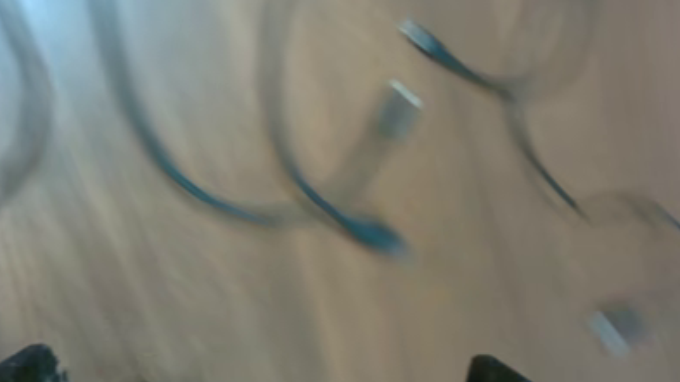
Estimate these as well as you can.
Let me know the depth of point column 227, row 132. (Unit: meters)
Somewhere near 0.273 m.
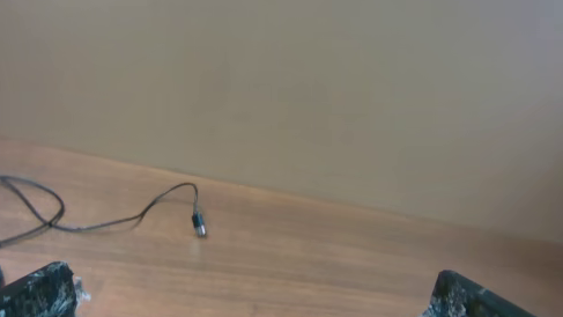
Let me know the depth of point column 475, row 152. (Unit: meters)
Somewhere near 0.707 m.
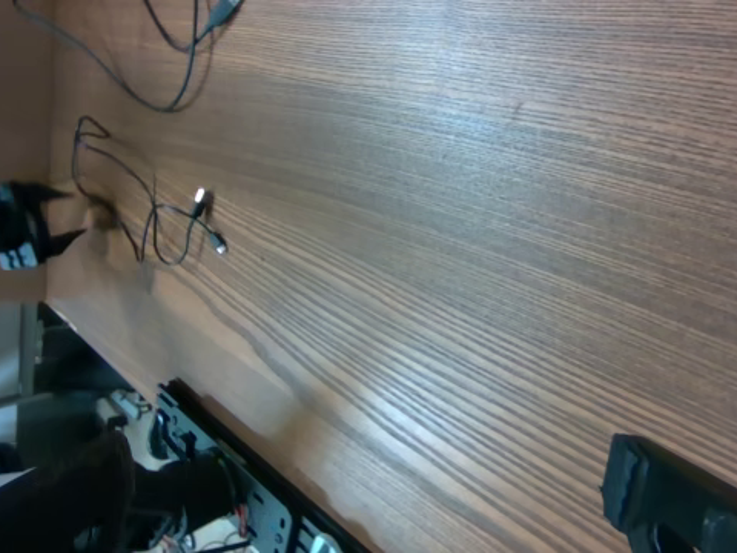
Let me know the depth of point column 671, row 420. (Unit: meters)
Somewhere near 0.262 m.
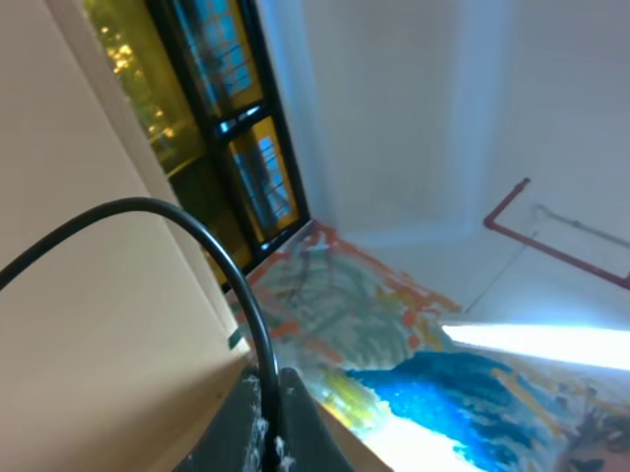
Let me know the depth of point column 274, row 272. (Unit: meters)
Somewhere near 3.239 m.
